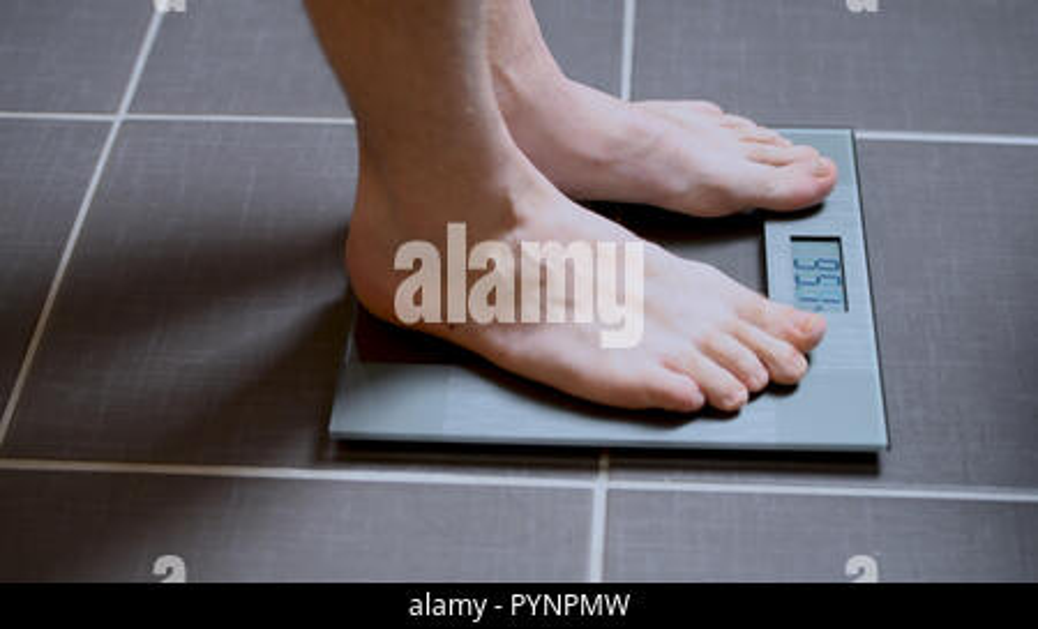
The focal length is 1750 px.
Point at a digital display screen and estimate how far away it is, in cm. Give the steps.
Location: (820, 275)
Opposite edges: (813, 238), (824, 312)
Span in pixels = sqrt((824 - 813)^2 + (312 - 238)^2) = 75 px
Real span: about 4.2 cm
Depth = focal length * real span / span in pixels = 1750 * 4.2 / 75 = 98.0 cm
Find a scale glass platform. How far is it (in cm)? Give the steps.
Location: (543, 415)
Opposite edges: (331, 425), (870, 300)
Span in pixels = sqrt((870 - 331)^2 + (425 - 300)^2) = 553 px
Real span: about 29.9 cm
Depth = focal length * real span / span in pixels = 1750 * 29.9 / 553 = 94.6 cm
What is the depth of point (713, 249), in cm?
100.1
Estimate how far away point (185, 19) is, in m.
1.145
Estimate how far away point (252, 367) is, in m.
0.979
